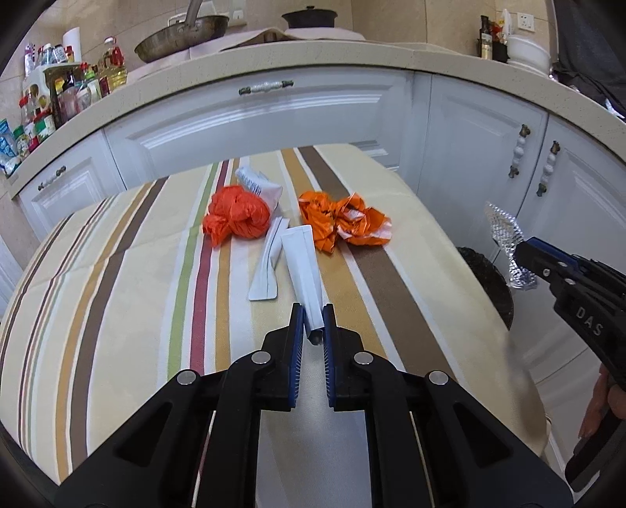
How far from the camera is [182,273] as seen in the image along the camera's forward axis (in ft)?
0.673

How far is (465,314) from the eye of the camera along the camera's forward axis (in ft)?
0.503

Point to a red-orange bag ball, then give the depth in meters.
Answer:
(236, 219), 0.204 meters

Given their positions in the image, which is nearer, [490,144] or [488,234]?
[490,144]

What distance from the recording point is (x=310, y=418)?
11.6 centimetres

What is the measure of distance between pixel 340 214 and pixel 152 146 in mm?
496

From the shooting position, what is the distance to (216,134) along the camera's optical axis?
0.463 metres

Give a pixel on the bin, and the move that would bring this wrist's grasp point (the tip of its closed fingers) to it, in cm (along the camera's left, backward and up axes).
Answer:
(489, 281), offset (-42.6, -34.2, -3.4)

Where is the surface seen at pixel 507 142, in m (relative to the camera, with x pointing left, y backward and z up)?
(-0.400, -0.340, 0.229)

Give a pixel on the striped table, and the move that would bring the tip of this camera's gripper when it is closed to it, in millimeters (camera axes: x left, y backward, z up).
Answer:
(117,274), offset (226, -78, 10)

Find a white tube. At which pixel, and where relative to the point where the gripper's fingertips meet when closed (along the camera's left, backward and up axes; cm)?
(301, 265), offset (0.8, -2.0, 2.7)

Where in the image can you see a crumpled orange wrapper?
[340, 223]

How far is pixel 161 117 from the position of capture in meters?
0.383

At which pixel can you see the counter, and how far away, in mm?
(297, 58), 390 mm

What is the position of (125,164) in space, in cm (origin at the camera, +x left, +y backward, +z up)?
(44.7, -41.2, 20.9)

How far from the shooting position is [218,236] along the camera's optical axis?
218 mm

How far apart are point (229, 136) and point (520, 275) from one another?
22.25 inches

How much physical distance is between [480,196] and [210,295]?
0.590m

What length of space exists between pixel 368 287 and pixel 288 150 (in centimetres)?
32.5

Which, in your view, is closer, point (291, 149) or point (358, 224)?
point (358, 224)

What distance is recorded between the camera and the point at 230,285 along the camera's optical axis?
0.628 feet

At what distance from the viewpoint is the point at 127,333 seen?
0.513 ft
